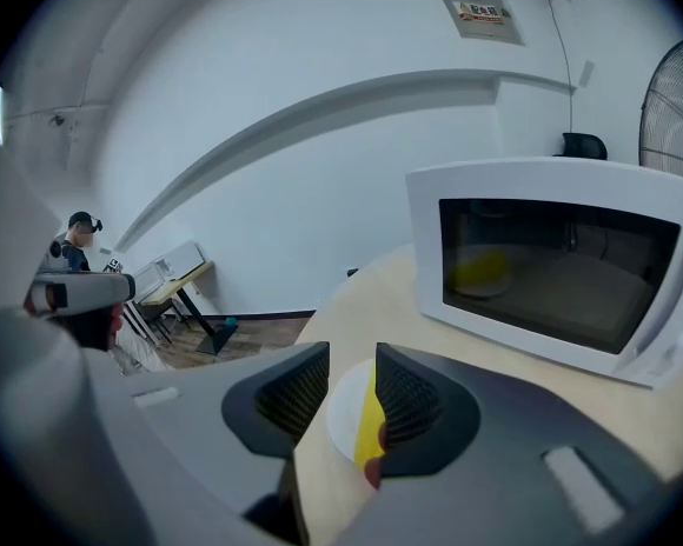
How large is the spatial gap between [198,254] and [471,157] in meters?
2.254

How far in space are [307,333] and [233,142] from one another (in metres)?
1.249

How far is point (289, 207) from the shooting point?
1116 mm

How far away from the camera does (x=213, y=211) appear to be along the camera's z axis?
4.051ft

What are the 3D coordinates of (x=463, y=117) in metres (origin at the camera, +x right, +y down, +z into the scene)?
(0.673, -0.865, 0.643)

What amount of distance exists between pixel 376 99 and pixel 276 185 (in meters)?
0.803

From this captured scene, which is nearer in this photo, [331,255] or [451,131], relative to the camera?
[451,131]

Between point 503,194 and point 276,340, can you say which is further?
point 276,340

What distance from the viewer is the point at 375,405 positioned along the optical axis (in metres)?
0.191

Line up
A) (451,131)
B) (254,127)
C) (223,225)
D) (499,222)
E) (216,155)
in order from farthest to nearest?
(223,225) > (216,155) > (254,127) > (451,131) > (499,222)

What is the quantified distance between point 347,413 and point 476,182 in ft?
1.024

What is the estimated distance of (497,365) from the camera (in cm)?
18.5

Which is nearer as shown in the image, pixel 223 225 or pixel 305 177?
pixel 305 177

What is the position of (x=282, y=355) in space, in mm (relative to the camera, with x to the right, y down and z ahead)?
(-29, 41, 82)

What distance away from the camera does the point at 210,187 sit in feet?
3.742

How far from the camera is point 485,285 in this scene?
18.9 centimetres

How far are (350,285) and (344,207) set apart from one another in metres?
0.713

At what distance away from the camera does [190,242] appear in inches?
53.16

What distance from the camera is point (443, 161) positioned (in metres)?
0.802

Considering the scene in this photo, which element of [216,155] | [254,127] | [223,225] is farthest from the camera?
[223,225]

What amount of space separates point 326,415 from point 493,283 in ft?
0.926

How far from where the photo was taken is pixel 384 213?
3.356 ft

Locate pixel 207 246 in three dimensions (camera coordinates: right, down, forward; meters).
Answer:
(-1.230, -0.221, 1.426)
